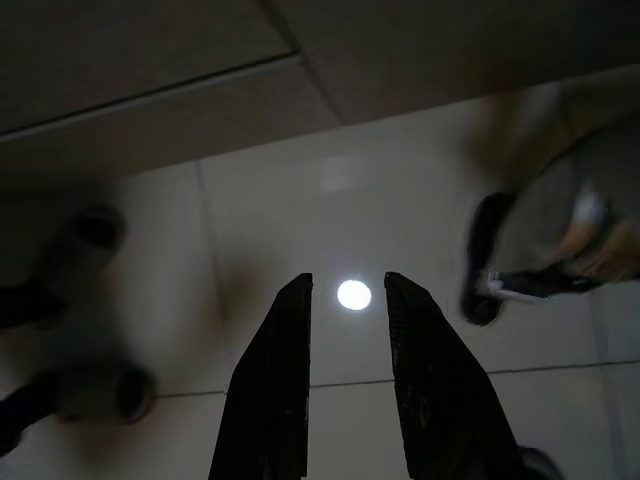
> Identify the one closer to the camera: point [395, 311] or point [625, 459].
point [395, 311]
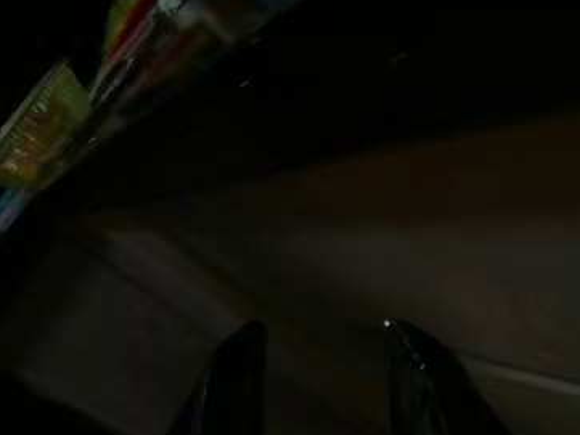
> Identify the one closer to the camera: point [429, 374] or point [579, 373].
point [429, 374]
